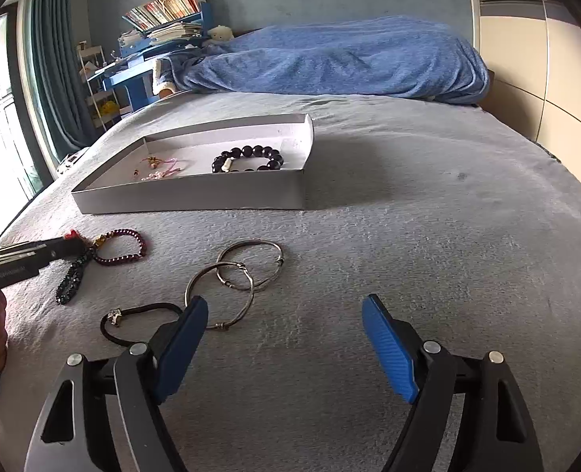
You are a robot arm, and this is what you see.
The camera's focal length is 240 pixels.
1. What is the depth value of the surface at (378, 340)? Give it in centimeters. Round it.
About 9 centimeters
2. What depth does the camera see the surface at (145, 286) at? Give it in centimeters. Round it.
About 15 centimeters
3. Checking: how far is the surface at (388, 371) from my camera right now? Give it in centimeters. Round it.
About 8 centimeters
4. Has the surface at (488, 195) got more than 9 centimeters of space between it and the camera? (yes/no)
Yes
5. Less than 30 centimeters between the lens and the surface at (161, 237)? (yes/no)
Yes
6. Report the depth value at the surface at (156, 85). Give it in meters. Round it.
About 0.79 meters
